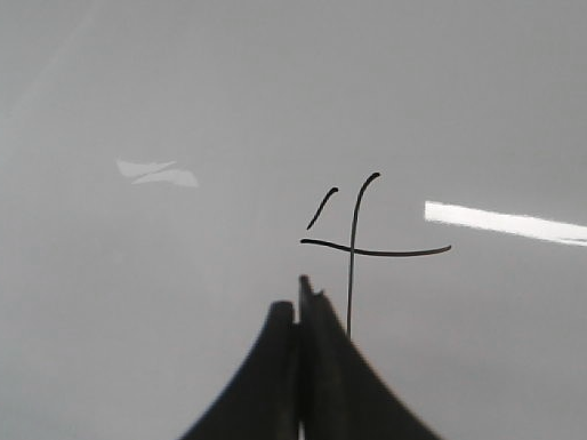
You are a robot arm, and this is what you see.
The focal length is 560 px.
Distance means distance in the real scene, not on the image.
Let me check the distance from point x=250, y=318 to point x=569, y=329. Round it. 23 cm
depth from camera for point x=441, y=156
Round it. 41 cm
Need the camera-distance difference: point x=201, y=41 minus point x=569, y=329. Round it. 9 cm
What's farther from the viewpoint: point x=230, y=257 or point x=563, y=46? point x=230, y=257
